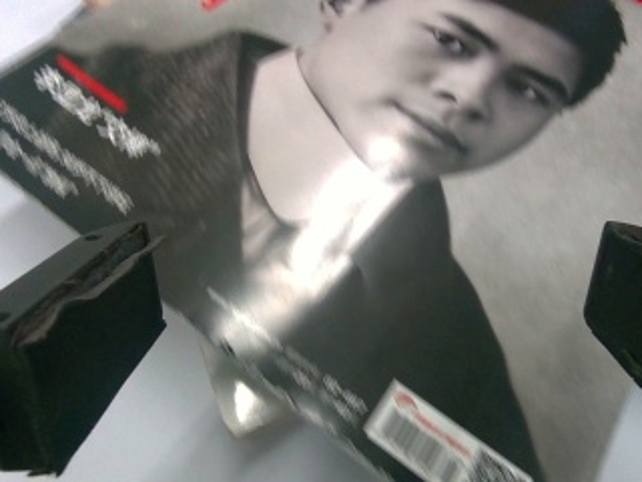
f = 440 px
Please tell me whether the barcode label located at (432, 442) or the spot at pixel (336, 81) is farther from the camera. The farther one is the spot at pixel (336, 81).
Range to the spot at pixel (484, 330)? That's 120 mm.
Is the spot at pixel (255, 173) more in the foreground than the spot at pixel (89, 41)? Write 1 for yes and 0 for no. 1
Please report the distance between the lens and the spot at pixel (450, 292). The spot at pixel (450, 292) sits about 124 mm away.
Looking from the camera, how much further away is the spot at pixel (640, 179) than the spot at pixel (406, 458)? About 36 mm further away.
